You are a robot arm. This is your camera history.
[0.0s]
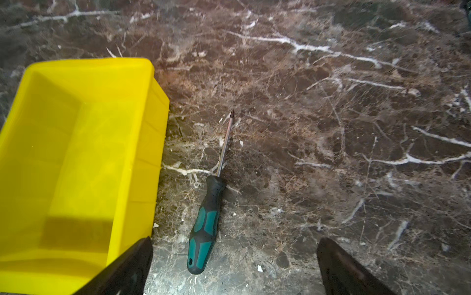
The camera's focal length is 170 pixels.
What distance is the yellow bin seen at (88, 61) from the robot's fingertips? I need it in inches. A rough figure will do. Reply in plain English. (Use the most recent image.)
Around 11 inches, I'd say.
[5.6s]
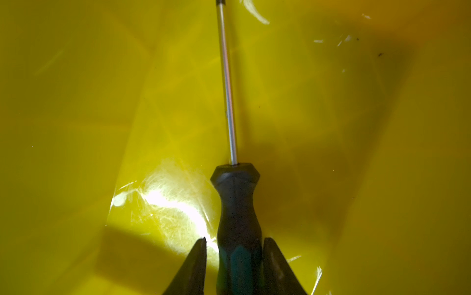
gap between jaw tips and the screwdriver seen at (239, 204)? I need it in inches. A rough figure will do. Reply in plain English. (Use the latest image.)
Distance is 1 inch.
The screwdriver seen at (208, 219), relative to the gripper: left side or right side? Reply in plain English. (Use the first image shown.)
The answer is left.
